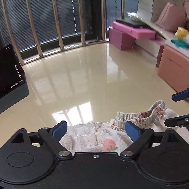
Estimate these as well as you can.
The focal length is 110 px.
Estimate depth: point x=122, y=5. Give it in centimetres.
The depth is 45.2 centimetres.
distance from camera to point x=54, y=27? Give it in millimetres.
It's roughly 477 millimetres from the lens.
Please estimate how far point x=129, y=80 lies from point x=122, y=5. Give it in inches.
It comes to 18.8 inches.
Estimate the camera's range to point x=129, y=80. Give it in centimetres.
Somewhere near 36.3 centimetres.
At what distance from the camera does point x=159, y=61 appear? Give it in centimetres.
That's 40.6 centimetres.
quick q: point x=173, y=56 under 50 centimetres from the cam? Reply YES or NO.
YES
